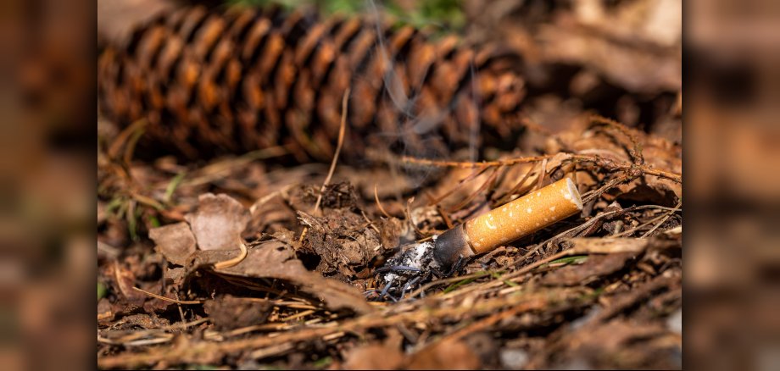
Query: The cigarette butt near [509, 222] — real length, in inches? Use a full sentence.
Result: Based on the photo, the length of the cigarette butt near [509, 222] is estimated at 1.1 inches.
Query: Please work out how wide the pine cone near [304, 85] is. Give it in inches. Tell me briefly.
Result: The pine cone near [304, 85] is roughly 1.5 inches across.
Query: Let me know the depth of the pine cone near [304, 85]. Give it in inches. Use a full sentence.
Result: The camera is separated from the pine cone near [304, 85] by 9.2 inches.
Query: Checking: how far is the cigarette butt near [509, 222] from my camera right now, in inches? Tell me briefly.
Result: The depth of the cigarette butt near [509, 222] is 6.1 inches.
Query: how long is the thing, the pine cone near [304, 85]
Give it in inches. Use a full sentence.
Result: The real-world length of the pine cone near [304, 85] comes to approximately 4.4 inches.
